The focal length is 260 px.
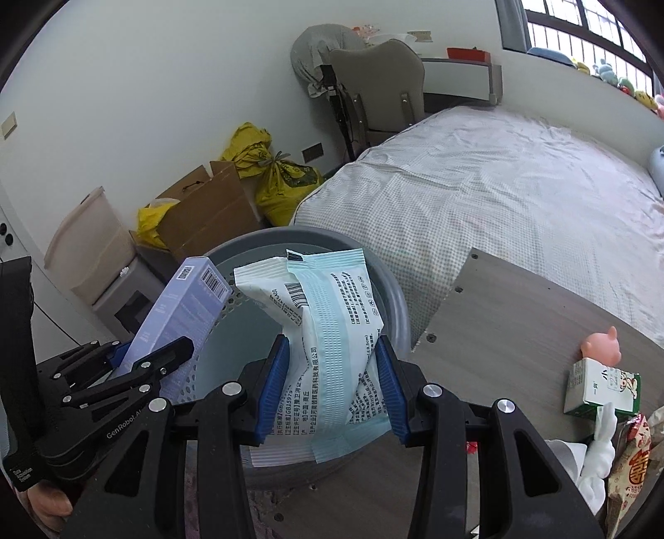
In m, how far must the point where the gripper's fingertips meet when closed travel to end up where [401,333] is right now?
0.066

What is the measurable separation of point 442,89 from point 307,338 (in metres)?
1.392

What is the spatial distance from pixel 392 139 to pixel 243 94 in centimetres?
83.5

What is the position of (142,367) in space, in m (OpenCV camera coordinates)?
(-0.115, 0.054, 0.115)

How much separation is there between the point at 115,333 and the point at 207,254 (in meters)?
0.853

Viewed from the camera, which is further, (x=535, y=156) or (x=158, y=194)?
(x=158, y=194)

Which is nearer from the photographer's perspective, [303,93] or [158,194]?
[158,194]

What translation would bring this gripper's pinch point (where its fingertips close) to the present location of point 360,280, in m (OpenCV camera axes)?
(0.013, -0.035, 0.000)

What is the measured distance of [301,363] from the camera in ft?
0.328

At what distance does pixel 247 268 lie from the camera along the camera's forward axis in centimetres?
12.5

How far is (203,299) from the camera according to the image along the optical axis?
7.15 inches

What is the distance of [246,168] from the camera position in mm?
1105

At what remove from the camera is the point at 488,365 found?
160mm

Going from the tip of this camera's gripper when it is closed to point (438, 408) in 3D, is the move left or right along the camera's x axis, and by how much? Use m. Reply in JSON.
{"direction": "right", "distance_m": 0.031}

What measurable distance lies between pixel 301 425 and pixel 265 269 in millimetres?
76

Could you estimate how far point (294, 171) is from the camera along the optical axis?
1187mm

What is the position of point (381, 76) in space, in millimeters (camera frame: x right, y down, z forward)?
(217, -891, 855)

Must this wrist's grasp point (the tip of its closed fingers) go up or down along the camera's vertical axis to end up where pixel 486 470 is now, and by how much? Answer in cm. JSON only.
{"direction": "down", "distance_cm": 2.2}

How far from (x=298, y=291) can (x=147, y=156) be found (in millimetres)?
1194

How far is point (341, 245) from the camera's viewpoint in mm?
255

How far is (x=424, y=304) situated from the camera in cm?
36.7

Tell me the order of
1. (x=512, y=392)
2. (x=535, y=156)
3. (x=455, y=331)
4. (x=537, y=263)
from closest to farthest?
(x=512, y=392) < (x=455, y=331) < (x=537, y=263) < (x=535, y=156)

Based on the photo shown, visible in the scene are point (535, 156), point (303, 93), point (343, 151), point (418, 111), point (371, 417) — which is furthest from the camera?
point (343, 151)

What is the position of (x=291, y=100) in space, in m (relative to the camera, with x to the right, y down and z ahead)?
(-0.238, -1.022, 1.198)

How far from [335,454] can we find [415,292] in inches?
12.21

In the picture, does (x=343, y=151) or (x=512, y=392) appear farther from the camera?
(x=343, y=151)

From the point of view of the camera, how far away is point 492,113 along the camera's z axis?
0.840m
